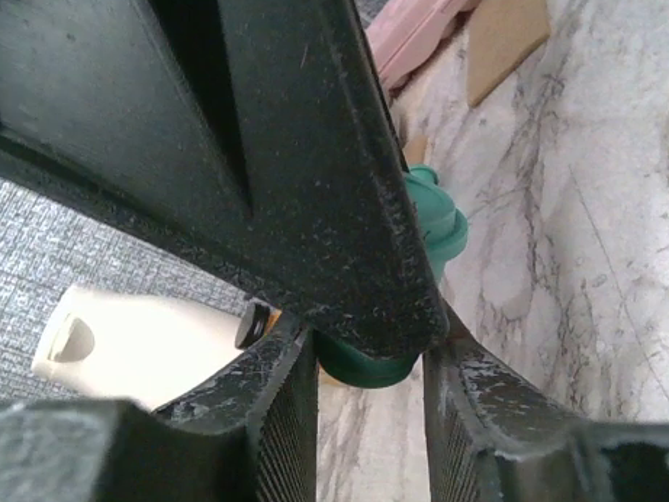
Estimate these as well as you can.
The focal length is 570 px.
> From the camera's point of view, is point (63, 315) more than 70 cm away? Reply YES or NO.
NO
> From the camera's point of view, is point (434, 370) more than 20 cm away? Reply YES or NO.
NO
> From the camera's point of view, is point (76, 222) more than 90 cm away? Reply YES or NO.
NO
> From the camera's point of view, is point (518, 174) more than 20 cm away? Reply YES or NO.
YES
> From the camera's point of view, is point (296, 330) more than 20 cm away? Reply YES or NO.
NO
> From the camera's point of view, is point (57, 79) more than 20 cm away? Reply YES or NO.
NO
